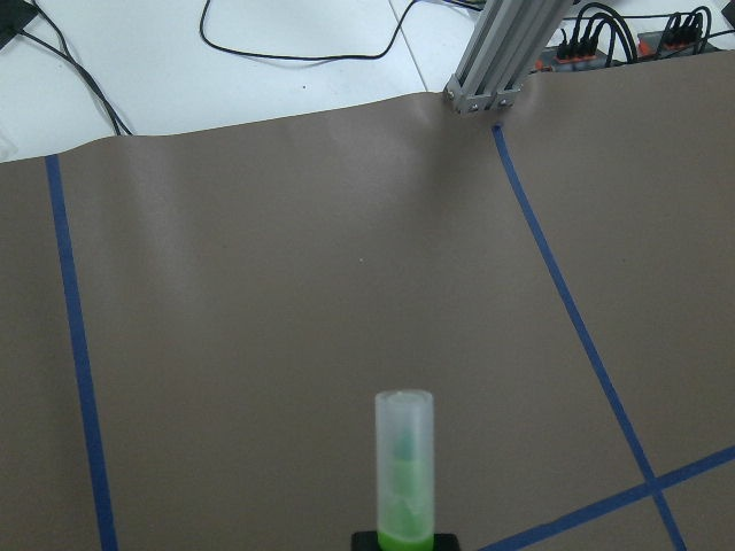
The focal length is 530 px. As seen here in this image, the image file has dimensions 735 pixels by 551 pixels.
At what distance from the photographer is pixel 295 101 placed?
25.04 inches

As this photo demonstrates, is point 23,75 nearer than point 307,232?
No

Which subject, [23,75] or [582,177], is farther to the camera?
[23,75]

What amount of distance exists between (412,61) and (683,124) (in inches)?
12.76

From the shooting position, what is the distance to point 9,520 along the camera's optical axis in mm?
352

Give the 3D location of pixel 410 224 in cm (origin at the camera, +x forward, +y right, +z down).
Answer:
(47.9, 3.9, -4.8)

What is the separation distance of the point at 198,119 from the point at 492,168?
0.333 meters

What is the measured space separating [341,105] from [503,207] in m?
0.257

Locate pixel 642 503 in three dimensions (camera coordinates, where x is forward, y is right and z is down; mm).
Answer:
(424, 220, 180)

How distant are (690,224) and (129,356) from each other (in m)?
0.530

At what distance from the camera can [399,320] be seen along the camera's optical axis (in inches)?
17.56

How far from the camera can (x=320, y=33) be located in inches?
26.68

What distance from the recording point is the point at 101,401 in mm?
388

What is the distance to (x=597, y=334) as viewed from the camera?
1.545ft

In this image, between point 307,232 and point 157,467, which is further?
point 307,232

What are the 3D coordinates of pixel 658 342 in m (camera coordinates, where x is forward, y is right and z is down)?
(0.478, 0.261, 0.058)

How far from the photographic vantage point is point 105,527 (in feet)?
1.182

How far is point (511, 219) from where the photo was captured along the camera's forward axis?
0.498 metres

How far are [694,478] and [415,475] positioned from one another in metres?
0.407

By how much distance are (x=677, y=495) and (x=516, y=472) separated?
5.43 inches

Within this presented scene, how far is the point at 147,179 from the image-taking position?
453mm

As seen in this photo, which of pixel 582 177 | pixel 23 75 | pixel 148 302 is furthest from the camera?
pixel 23 75

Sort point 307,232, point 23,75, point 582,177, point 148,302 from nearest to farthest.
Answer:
1. point 148,302
2. point 307,232
3. point 582,177
4. point 23,75
